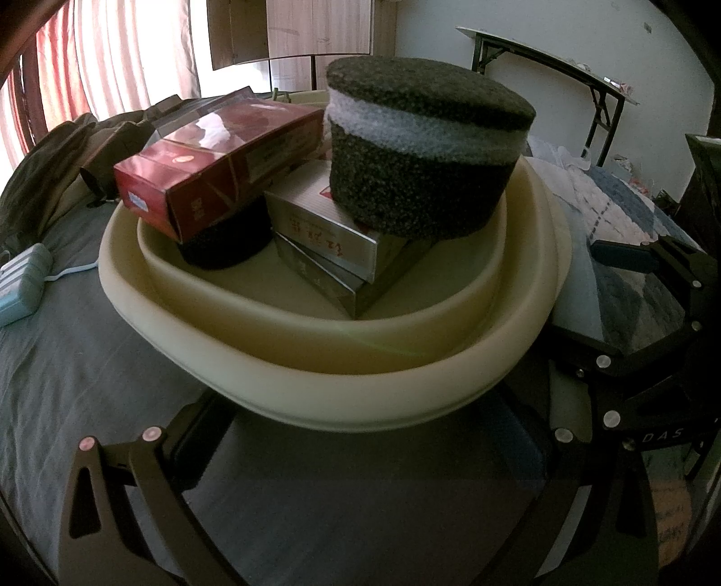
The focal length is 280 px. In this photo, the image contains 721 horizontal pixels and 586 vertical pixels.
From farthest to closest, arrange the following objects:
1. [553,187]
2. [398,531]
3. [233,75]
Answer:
[233,75]
[553,187]
[398,531]

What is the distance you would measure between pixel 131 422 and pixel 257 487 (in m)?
0.072

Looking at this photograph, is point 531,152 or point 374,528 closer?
point 374,528

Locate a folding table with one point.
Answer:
[540, 58]

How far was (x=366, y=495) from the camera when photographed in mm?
84

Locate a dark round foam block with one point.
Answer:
(427, 149)

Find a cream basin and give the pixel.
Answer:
[343,383]

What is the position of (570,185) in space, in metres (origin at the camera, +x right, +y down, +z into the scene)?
(0.206, -0.109, 0.192)

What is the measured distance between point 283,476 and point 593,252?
0.232 metres

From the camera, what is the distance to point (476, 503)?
79 millimetres

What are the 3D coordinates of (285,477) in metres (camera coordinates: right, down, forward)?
(-0.027, 0.067, 0.088)

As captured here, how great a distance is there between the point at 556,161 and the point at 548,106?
5.050ft

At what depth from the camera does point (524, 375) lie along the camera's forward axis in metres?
0.108

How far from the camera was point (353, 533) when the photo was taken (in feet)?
0.246

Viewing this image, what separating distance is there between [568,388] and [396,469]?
8.8 centimetres

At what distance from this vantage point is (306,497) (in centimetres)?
8.3

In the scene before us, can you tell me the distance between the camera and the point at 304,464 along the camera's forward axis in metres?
0.091

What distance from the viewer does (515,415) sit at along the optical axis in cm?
7.7

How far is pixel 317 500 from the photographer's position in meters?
0.083

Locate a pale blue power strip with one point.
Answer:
(22,284)

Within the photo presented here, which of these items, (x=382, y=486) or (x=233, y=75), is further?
(x=233, y=75)
